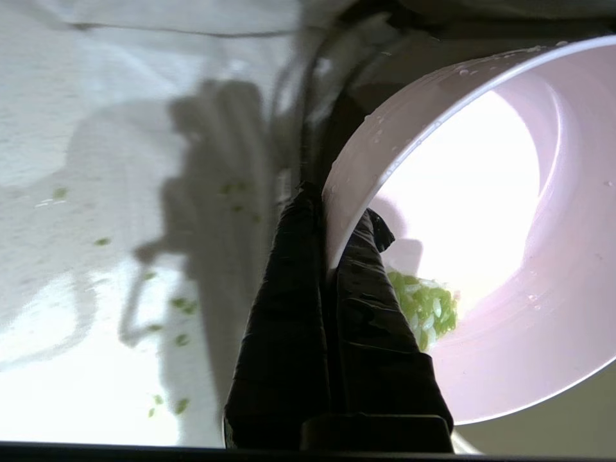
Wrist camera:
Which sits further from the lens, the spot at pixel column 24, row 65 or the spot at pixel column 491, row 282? the spot at pixel column 24, row 65
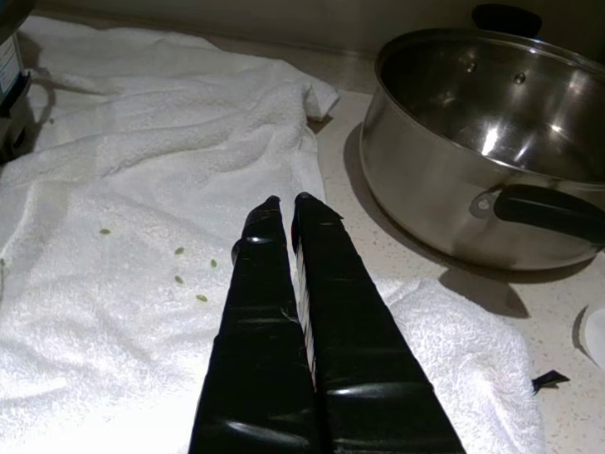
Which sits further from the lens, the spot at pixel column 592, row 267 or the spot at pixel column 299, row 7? the spot at pixel column 299, row 7
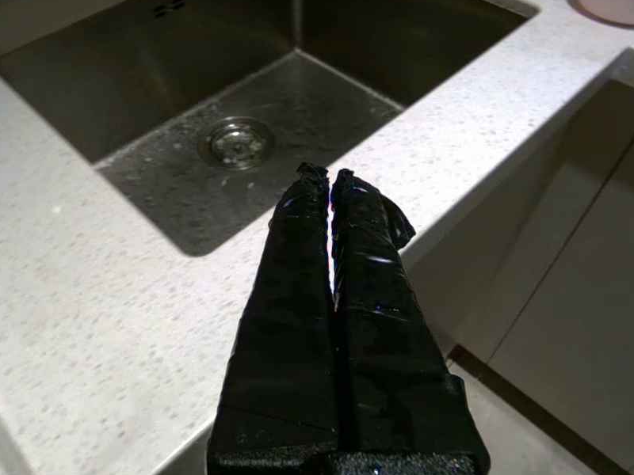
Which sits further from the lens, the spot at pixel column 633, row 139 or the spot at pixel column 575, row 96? the spot at pixel column 633, row 139
